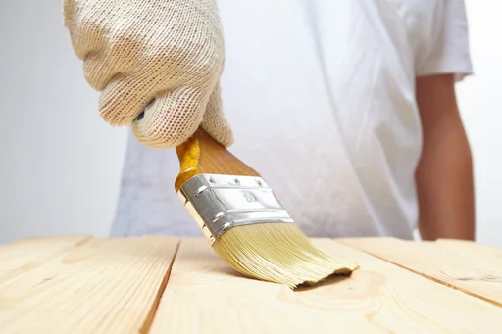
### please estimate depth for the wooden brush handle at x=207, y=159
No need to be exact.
55cm

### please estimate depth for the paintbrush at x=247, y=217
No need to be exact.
52cm

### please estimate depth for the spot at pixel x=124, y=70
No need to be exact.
53cm

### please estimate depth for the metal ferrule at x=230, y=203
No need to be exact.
52cm

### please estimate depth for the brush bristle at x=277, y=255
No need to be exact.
50cm

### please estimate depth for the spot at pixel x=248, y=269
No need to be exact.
48cm

